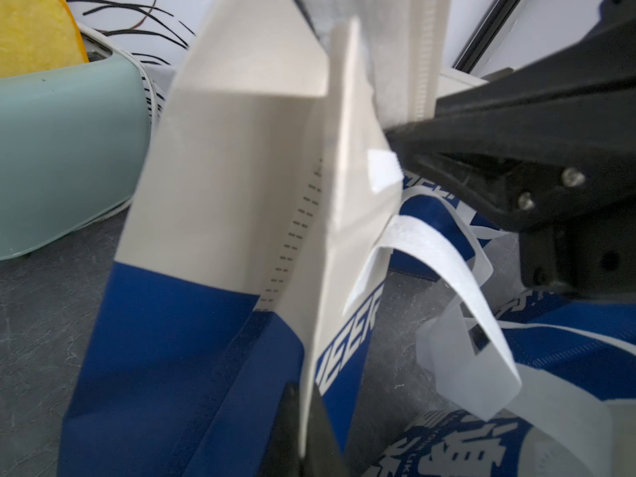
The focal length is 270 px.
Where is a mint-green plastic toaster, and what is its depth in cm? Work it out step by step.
Pixel: (32, 145)
Opposite edges: (15, 77), (47, 242)
Apparent size = sqrt((47 - 15)**2 + (242 - 77)**2) = 168 px
Real size ~ 15.5 cm
Distance = focal length * real size / apparent size = 270 * 15.5 / 168 = 24.9 cm
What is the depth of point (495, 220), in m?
0.122
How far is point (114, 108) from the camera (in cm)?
28.9
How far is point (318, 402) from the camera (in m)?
0.080
